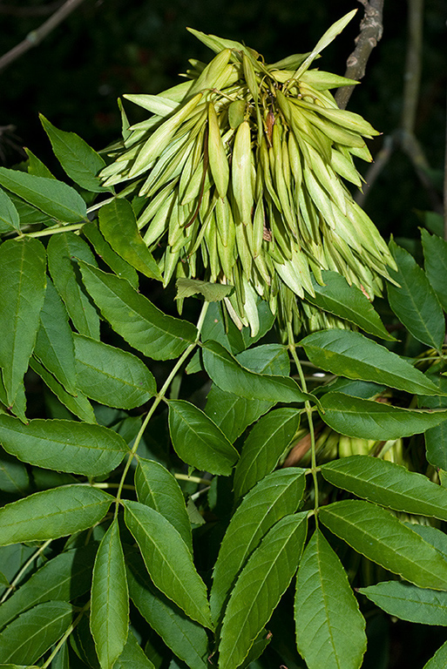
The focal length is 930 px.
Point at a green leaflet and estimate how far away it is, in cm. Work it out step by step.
Position in the image: (253, 528)
Opposite edges: (212, 613), (292, 467)
Span in the image = sqrt((292 - 212)^2 + (613 - 467)^2) = 166 px
Real span ≈ 7.9 cm
Distance = focal length * real span / span in the image = 930 * 7.9 / 166 = 44.3 cm
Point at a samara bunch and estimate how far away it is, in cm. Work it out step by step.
Position in the image: (253, 182)
Opposite edges: (193, 30), (331, 323)
Span in the image = sqrt((331 - 193)^2 + (323 - 30)^2) = 324 px
Real span ≈ 15.6 cm
Distance = focal length * real span / span in the image = 930 * 15.6 / 324 = 44.8 cm
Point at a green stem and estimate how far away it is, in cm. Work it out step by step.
Position in the image: (159, 400)
Opposite edges: (115, 516), (207, 302)
Span in the image = sqrt((207 - 115)^2 + (516 - 302)^2) = 233 px
Real span ≈ 12.1 cm
Distance = focal length * real span / span in the image = 930 * 12.1 / 233 = 48.3 cm
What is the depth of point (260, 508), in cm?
44.2
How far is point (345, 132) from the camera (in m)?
0.429
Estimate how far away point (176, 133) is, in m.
0.439
